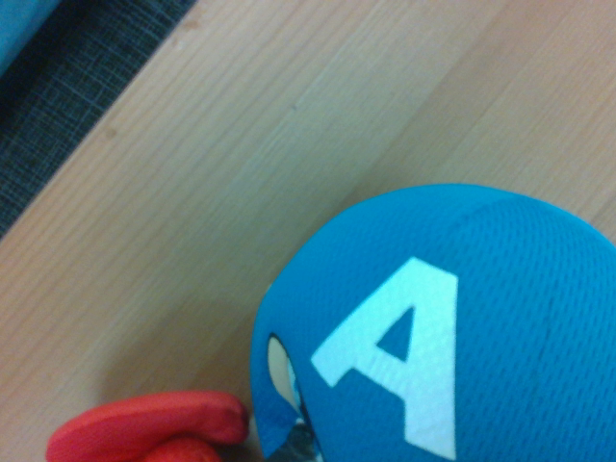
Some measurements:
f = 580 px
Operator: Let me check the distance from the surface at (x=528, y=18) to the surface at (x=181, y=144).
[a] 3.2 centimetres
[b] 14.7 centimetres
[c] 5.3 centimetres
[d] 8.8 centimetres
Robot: d
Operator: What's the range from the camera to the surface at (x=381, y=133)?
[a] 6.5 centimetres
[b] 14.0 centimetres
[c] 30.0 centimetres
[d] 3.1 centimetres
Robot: b
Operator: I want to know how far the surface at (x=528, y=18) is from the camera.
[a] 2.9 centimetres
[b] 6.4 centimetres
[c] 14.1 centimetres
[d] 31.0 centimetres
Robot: c
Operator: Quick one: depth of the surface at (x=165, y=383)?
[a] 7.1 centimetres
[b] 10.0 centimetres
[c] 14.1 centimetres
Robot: c
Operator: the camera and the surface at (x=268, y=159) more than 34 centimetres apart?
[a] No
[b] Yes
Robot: a
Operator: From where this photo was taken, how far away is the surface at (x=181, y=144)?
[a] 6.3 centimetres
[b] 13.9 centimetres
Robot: b
